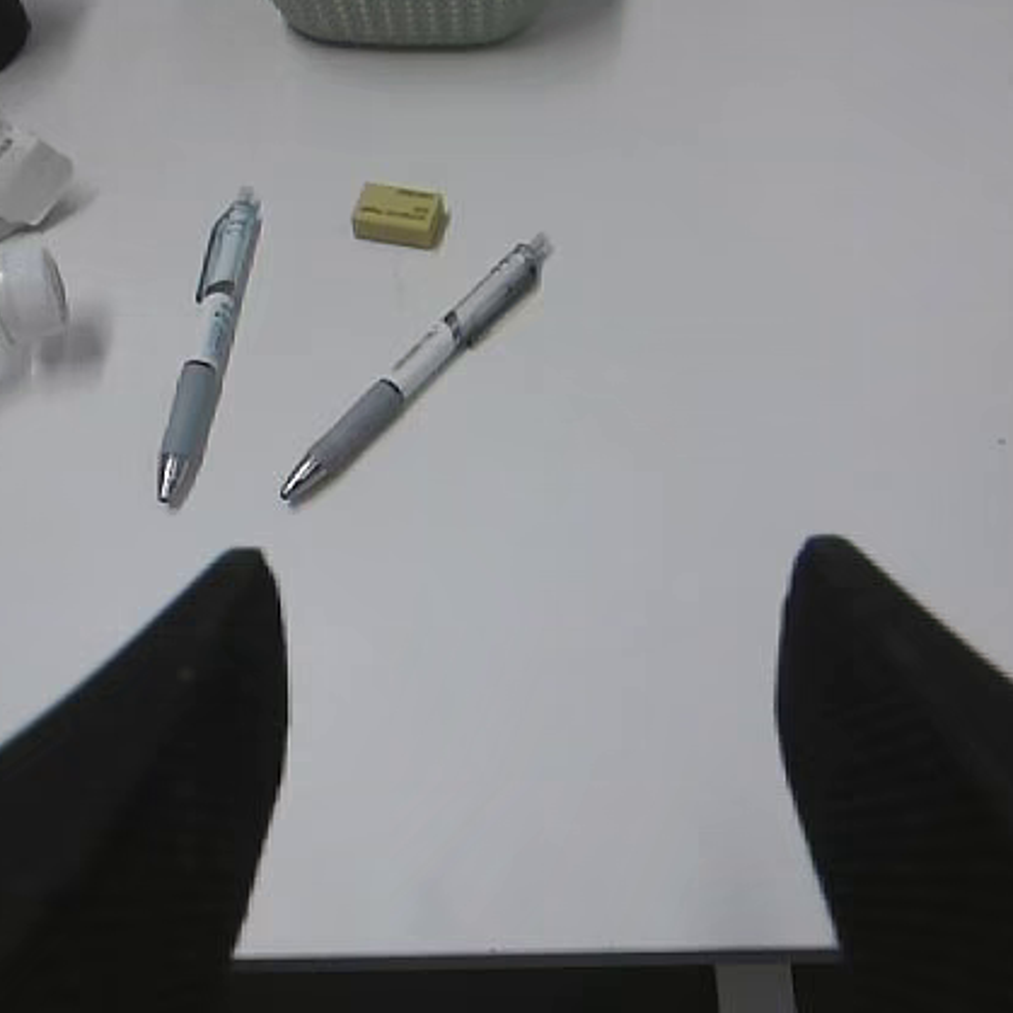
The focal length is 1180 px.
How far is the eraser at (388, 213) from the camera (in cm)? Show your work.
True span: about 3.5 cm
Edge pixels: (357, 208), (445, 223)
Apparent span = sqrt((445 - 357)^2 + (223 - 208)^2) = 89 px
Depth = focal length * true span / apparent span = 1180 * 3.5 / 89 = 46.4 cm
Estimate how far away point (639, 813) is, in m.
0.329
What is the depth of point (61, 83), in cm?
52.7
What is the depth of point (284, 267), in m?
0.459
